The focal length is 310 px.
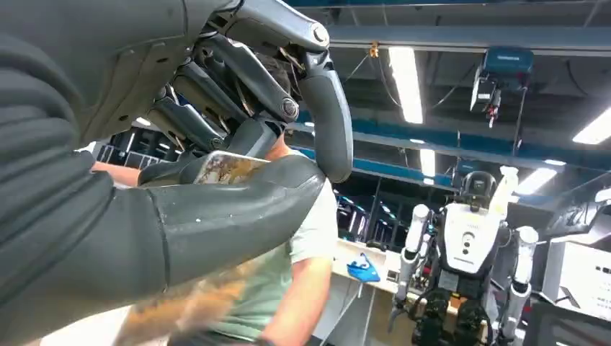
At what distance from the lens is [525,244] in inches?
71.54

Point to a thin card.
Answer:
[227,168]
